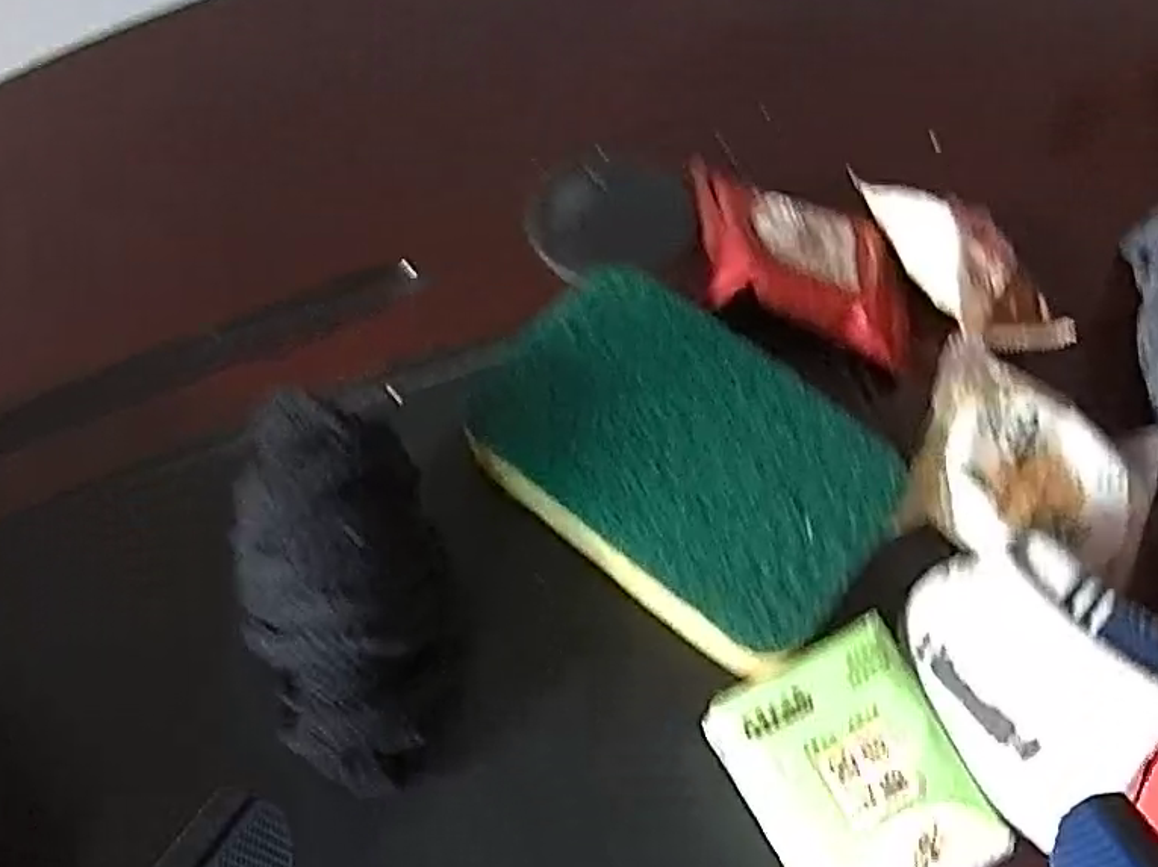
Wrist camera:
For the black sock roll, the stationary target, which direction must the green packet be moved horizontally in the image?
Left.

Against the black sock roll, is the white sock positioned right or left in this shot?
Right.

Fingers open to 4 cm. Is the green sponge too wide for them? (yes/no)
Yes.

